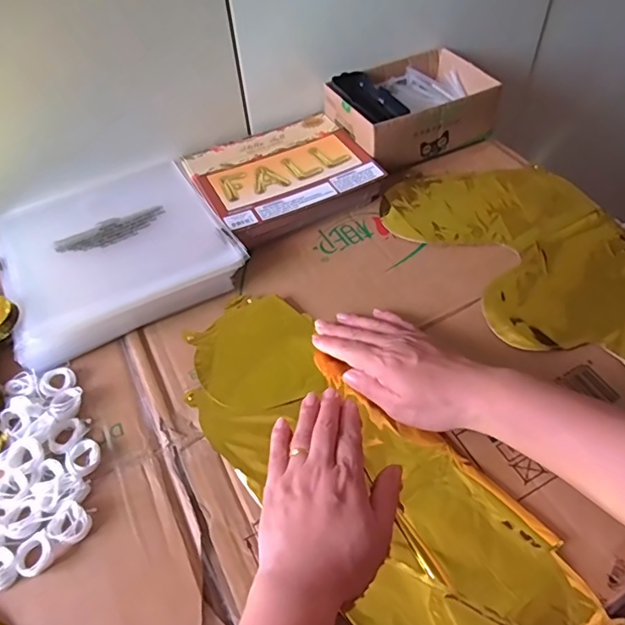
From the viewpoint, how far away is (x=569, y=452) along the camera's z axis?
0.347 m

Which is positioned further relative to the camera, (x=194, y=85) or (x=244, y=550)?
(x=194, y=85)

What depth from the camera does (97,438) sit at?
0.433 metres

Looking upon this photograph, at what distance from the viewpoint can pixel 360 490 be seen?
1.181 ft

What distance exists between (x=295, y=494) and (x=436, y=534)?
107 millimetres

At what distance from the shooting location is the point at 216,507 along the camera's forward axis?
393mm

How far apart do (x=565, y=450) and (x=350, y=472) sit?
14.7cm

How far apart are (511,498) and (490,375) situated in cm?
9.3

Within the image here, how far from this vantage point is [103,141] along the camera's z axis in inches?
27.62

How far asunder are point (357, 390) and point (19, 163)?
0.528 metres

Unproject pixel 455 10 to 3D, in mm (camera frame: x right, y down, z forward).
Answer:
(204, -432, 738)

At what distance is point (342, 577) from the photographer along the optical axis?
322 mm

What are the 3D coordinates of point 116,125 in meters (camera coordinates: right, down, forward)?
(-0.266, -0.253, 0.700)

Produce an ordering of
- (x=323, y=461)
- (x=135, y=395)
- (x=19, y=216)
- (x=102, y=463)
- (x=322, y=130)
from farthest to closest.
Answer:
(x=322, y=130) → (x=19, y=216) → (x=135, y=395) → (x=102, y=463) → (x=323, y=461)

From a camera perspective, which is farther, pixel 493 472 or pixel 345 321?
pixel 345 321

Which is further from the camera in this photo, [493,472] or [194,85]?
[194,85]

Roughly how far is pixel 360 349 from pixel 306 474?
0.111 meters

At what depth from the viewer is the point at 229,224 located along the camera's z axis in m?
0.553

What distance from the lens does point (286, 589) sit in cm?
31.0

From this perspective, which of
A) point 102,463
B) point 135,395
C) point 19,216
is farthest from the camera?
point 19,216

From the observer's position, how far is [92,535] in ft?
1.258

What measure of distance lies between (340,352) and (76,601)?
26.1cm

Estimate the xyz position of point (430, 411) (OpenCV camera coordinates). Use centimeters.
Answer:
(8.9, 7.4, 38.8)
